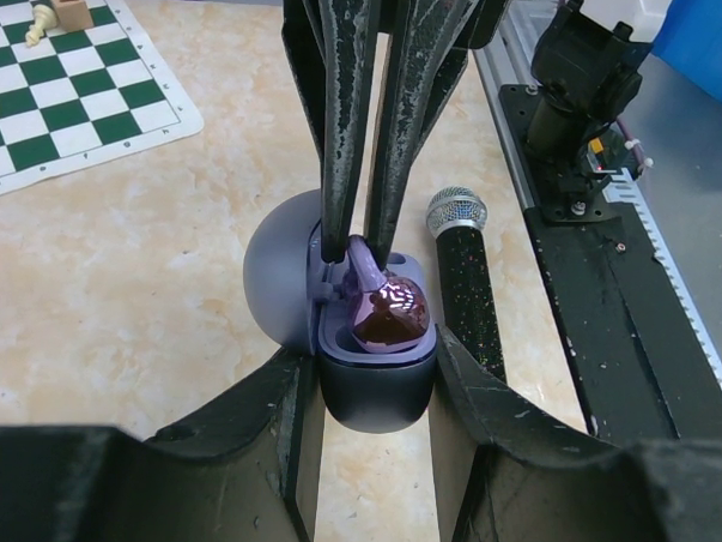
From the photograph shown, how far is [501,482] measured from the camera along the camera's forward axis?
0.063 metres

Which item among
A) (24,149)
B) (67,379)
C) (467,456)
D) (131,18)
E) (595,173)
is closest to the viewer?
(467,456)

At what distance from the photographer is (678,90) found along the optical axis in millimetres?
624

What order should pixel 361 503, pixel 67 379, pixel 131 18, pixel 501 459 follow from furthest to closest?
pixel 131 18 → pixel 67 379 → pixel 361 503 → pixel 501 459

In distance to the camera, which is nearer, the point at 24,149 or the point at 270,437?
the point at 270,437

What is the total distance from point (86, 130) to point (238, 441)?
1.684ft

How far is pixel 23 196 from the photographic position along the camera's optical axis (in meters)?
0.445

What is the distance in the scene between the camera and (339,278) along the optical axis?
120 millimetres

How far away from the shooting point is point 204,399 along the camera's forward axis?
1.192 feet

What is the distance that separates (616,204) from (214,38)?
1.549 feet

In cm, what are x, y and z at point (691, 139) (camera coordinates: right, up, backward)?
(37.5, 14.9, -57.3)

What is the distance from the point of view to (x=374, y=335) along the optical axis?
107mm

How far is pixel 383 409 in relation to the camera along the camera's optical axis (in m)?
0.111

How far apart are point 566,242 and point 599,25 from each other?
0.182 metres

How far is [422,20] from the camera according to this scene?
9.6cm

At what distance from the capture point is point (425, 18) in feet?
0.315

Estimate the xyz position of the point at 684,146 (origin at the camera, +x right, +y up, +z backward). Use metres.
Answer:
(0.361, 0.138, -0.564)

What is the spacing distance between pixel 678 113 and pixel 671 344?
327 millimetres

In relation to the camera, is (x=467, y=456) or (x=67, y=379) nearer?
(x=467, y=456)

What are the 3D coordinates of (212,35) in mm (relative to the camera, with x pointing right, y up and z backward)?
(-170, 270, -596)

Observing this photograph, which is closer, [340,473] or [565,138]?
[340,473]

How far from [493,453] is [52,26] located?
0.680 metres

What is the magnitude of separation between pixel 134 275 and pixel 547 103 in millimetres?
394
